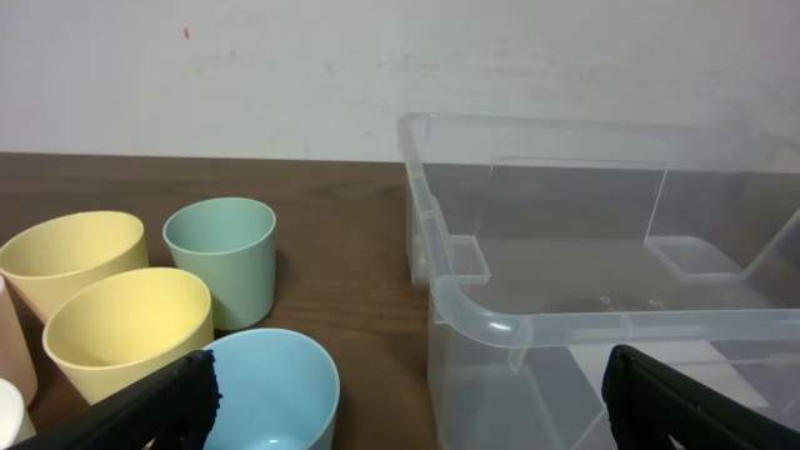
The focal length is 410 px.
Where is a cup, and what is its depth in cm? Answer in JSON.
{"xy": [220, 230], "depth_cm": 32.5}
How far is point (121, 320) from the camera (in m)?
0.247
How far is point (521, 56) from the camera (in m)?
0.541
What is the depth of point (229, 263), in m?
0.274
